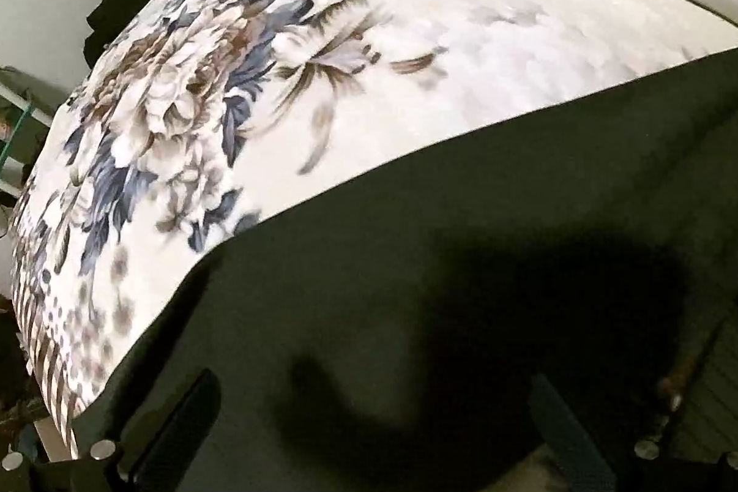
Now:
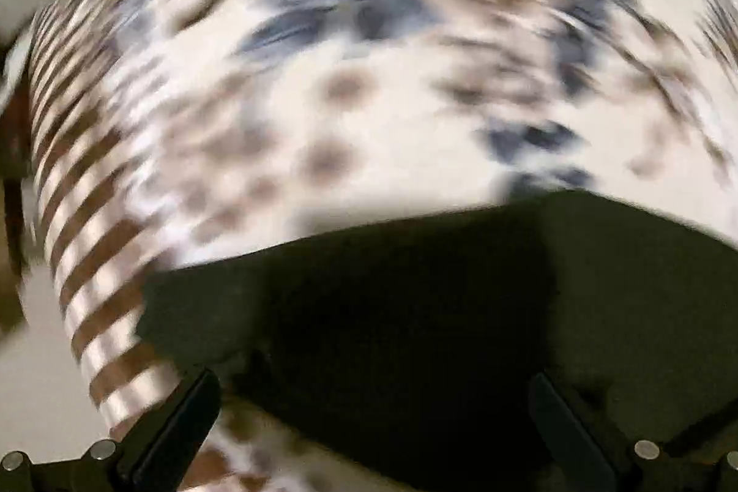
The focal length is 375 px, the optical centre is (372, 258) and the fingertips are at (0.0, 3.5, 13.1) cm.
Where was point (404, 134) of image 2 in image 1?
[144, 276]
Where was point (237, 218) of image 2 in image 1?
[102, 371]
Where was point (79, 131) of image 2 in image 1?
[43, 353]
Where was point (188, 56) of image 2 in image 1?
[64, 286]
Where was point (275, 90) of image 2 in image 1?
[95, 287]
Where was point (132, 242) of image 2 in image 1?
[76, 406]
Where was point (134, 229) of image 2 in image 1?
[74, 398]
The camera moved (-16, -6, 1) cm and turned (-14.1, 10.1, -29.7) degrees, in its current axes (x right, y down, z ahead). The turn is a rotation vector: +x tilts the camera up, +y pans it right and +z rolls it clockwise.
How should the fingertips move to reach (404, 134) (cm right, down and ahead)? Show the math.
Same point in image 1: (144, 276)
Lens distortion: too large to triangulate
Depth ≈ 15.0 cm
Right of the camera = (x - centre x) × depth / focal length = (404 - 372) × 15.0 / 375 = 1.3 cm
Down from the camera = (y - centre y) × depth / focal length = (134 - 258) × 15.0 / 375 = -5.0 cm
From the fingertips = (right, down, depth) - fingertips = (1.3, -5.0, 15.0) - (0.0, 3.5, 13.1) = (1.3, -8.5, 1.9) cm
Is that point where the fingertips would close? no
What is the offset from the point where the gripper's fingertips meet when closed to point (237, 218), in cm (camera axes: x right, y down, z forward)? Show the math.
Same point in image 1: (102, 371)
Lens distortion: too large to triangulate
Depth ≈ 15.4 cm
Right of the camera ≈ -5.9 cm
Down from the camera ≈ -1.7 cm
From the fingertips = (right, down, depth) - fingertips = (-5.9, -1.7, 15.4) - (0.0, 3.5, 13.1) = (-5.9, -5.2, 2.3) cm
Is that point where the fingertips would close? no
